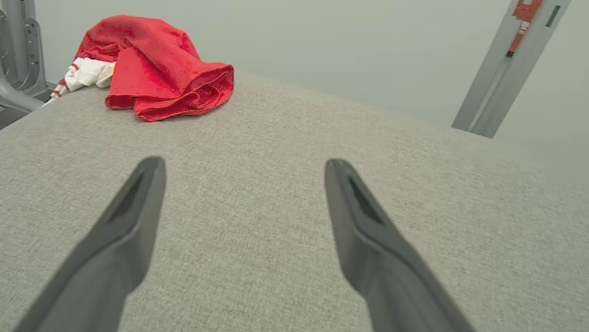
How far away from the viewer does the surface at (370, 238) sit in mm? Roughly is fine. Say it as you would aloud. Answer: eighty-two millimetres
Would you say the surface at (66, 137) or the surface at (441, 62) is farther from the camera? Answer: the surface at (441, 62)
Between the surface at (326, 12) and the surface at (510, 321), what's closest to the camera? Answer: the surface at (510, 321)
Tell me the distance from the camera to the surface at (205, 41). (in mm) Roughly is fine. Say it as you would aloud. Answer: eight hundred twenty-one millimetres
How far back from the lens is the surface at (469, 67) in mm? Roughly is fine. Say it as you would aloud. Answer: seven hundred sixty-two millimetres
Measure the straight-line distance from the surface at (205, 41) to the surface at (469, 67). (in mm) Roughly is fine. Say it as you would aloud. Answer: five hundred twelve millimetres
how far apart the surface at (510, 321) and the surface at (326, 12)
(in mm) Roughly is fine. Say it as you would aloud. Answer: six hundred twenty-five millimetres
